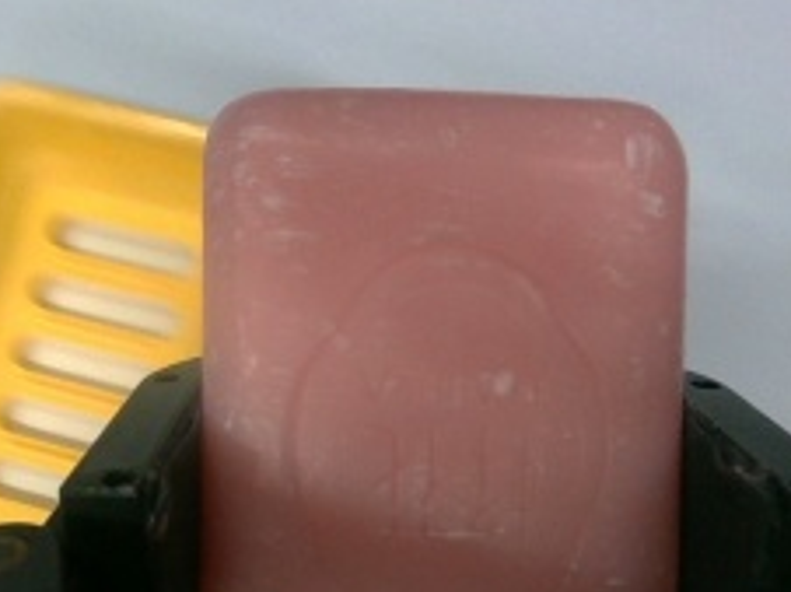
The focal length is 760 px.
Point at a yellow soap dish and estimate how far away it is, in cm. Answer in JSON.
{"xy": [36, 306], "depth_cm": 20.8}
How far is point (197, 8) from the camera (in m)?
0.228
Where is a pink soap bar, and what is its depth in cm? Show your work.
Pixel: (446, 229)
Edge pixels: (203, 440), (675, 448)
Span in the image = sqrt((675 - 203)^2 + (448 - 440)^2) = 472 px
Real span ≈ 4.5 cm
Depth = focal length * real span / span in the image = 760 * 4.5 / 472 = 7.2 cm
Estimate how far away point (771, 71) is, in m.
0.220
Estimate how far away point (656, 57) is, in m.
0.222
